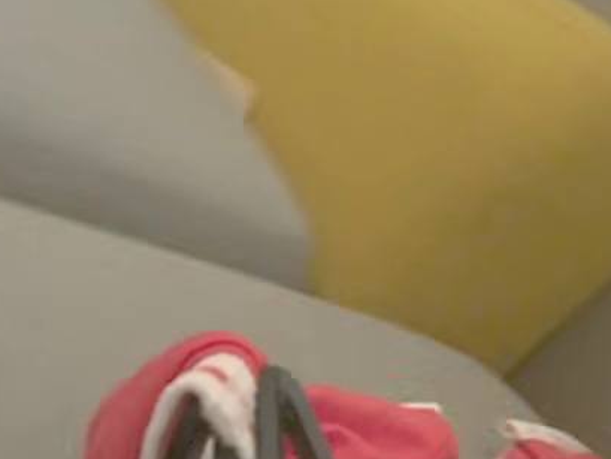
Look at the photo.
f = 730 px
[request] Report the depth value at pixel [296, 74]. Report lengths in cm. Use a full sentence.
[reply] Seen from the camera, pixel [296, 74] lies at a depth of 100.2 cm.
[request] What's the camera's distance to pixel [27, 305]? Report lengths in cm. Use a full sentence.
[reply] In camera coordinates, pixel [27, 305] has a depth of 30.6 cm.
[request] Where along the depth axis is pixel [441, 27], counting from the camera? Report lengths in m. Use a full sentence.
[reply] The estimated depth of pixel [441, 27] from the camera is 0.852 m.
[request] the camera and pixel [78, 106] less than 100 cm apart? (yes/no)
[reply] Yes.
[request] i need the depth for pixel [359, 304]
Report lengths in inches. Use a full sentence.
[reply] From the viewpoint of this photo, pixel [359, 304] is 32.0 in away.
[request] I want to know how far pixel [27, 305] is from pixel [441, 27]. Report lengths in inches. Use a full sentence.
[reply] In the real scene, pixel [27, 305] and pixel [441, 27] are separated by 25.9 in, point to point.
